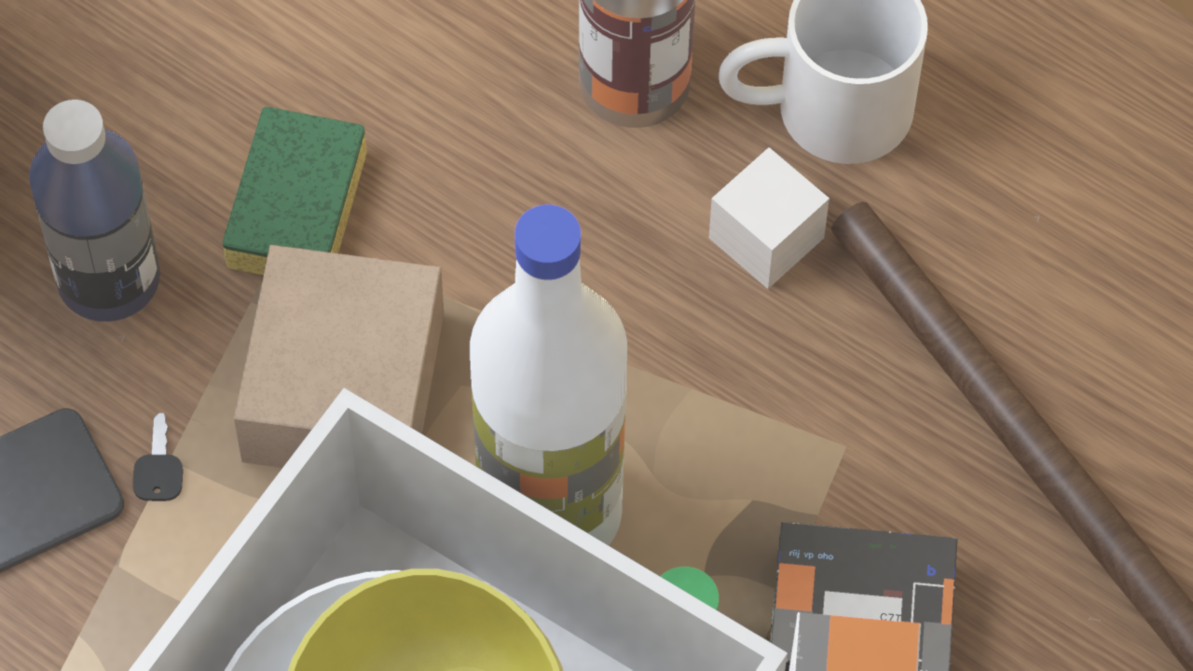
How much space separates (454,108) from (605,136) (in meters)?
0.09

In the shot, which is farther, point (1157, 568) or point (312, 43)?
point (312, 43)

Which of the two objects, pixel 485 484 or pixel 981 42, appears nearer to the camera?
pixel 485 484

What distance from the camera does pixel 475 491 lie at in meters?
1.82

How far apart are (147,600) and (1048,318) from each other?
506 millimetres

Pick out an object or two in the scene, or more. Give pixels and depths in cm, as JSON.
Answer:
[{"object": "key", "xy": [157, 469], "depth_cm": 194.7}, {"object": "bottle", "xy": [552, 381], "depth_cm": 174.4}]

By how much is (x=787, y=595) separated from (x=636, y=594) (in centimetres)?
11.0

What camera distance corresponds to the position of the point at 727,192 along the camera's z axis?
1979mm

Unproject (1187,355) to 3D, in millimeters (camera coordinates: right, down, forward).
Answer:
(319, 11, 1986)

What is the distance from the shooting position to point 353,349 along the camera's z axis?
1.92 m

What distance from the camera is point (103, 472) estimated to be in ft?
6.37

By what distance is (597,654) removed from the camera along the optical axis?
1901 mm

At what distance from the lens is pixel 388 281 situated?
6.368ft

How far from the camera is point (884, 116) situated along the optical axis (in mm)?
2000

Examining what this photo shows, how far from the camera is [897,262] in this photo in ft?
6.50

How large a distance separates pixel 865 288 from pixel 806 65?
12.8 cm

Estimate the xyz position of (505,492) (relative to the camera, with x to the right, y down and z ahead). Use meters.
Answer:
(-0.045, 0.077, 1.814)

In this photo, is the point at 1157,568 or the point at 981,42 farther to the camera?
the point at 981,42
